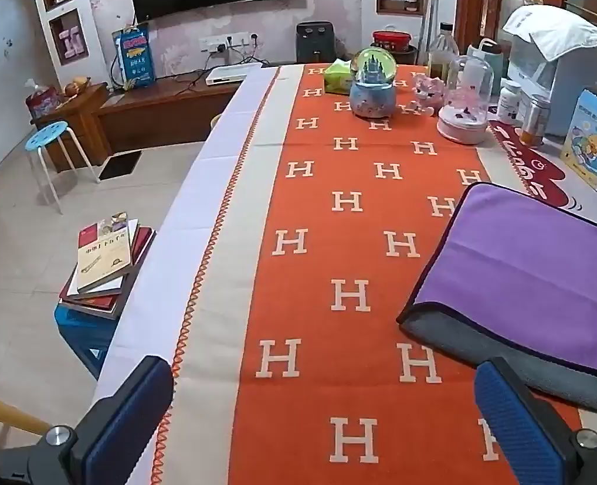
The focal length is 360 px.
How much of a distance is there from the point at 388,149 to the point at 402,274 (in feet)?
0.99

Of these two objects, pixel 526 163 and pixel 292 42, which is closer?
pixel 526 163

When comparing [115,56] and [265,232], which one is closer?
[265,232]

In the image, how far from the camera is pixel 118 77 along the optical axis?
2.24 metres

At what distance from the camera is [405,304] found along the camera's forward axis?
409mm

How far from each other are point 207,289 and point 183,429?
183 mm

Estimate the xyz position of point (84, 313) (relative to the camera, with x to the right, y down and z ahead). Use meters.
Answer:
(-0.528, 0.167, 0.764)

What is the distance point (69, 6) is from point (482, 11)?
8.604 feet

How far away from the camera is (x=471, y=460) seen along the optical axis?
27.2cm

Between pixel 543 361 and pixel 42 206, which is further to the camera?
pixel 42 206

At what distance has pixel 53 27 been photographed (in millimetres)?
1878

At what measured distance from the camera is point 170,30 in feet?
6.82

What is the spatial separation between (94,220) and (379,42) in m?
1.86

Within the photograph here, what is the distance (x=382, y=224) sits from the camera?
510 mm

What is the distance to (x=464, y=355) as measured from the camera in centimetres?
34.5

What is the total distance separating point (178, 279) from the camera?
467 millimetres

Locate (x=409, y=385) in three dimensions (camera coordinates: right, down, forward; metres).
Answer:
(0.113, 0.147, 0.339)

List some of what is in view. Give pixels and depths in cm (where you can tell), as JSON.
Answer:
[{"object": "glass dome", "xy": [466, 107]}, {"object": "purple towel", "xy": [528, 271], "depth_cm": 41.6}, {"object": "snow globe", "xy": [372, 87], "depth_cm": 69.2}, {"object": "covered appliance", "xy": [557, 54], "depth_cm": 52.0}, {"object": "orange H-patterned cloth", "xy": [322, 271], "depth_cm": 45.5}, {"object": "blue stool", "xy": [50, 139], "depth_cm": 166.2}]
